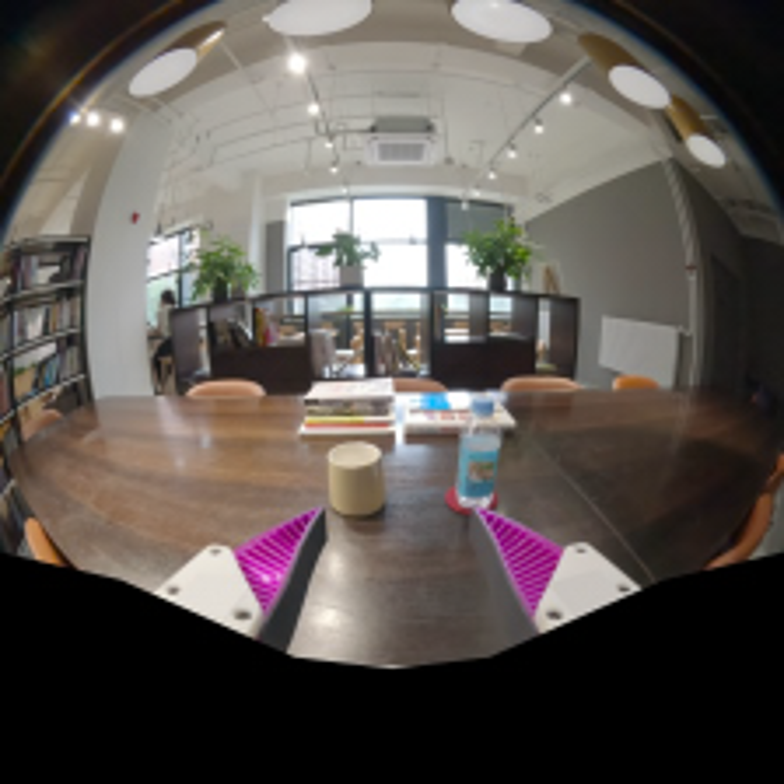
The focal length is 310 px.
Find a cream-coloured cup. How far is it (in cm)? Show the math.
Position in the image: (355, 470)
Endpoints: (330, 477), (383, 477)
Apparent size = 383 - 330 = 53 px
Real size ≈ 7.8 cm
Depth = focal length × real size / apparent size = 310 × 7.8 / 53 = 45.6 cm
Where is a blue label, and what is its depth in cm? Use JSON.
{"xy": [477, 470], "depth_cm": 42.9}
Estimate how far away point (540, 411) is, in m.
0.895
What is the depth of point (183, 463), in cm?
56.7
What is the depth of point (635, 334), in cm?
286.3
